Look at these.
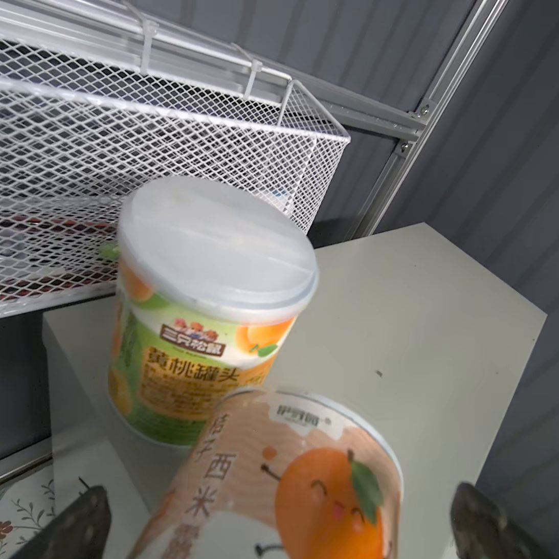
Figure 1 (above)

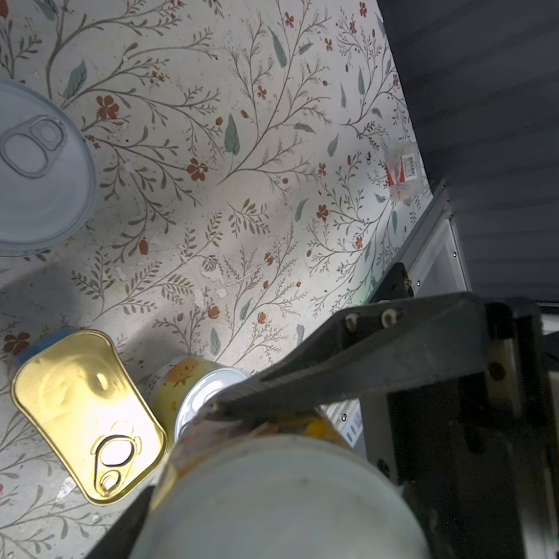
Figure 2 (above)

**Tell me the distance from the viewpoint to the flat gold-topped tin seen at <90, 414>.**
20.5 centimetres

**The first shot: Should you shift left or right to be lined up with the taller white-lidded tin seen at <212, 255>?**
left

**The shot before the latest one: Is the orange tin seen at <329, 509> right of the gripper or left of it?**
right

